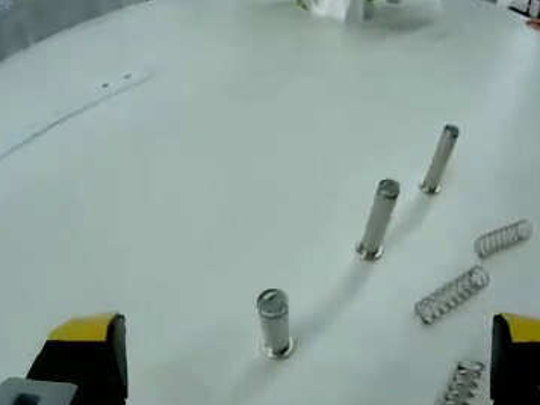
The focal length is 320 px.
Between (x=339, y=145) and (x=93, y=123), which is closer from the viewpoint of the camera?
(x=339, y=145)

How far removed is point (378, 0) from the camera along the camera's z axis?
28.80 inches

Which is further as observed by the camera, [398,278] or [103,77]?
[103,77]

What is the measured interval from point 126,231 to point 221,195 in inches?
3.03

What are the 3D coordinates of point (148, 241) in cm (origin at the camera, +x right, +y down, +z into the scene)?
(-8.4, 2.7, 21.1)

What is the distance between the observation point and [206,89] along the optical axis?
0.35 m

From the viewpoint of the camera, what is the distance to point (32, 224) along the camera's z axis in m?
0.22

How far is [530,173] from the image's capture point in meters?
0.24

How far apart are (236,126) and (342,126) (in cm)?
10.1

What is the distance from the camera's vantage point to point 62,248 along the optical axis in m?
0.20

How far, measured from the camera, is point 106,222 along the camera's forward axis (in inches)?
8.73

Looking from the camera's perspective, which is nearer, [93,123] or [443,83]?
[93,123]

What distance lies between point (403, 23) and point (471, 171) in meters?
0.50

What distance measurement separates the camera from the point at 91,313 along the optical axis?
0.563 ft

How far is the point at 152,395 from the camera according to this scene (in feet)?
0.46

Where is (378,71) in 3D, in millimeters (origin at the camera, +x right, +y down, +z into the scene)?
(142, -173, 381)

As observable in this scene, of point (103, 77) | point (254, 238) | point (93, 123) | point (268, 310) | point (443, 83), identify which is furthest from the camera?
point (103, 77)

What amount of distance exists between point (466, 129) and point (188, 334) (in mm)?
323

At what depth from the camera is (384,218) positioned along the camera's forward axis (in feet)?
0.54

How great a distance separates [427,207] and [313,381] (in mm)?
151

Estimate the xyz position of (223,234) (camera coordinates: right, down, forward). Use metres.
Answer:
(-0.032, 0.022, 0.213)

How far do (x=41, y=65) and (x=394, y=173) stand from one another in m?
0.70

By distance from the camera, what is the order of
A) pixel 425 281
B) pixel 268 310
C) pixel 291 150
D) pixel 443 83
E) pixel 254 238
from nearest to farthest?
pixel 268 310, pixel 425 281, pixel 254 238, pixel 291 150, pixel 443 83
